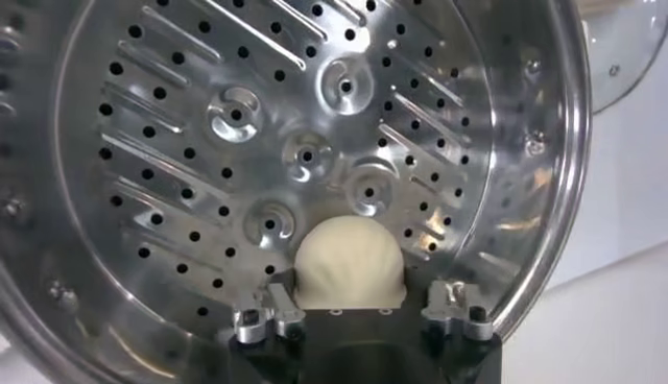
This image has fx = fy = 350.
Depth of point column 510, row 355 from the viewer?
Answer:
465 millimeters.
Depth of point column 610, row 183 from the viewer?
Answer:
492 millimeters.
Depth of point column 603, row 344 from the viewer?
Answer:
505 millimeters.
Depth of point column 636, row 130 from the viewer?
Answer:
484 millimeters.
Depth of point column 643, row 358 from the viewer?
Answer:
535 millimeters.
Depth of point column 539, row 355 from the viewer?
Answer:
475 millimeters.
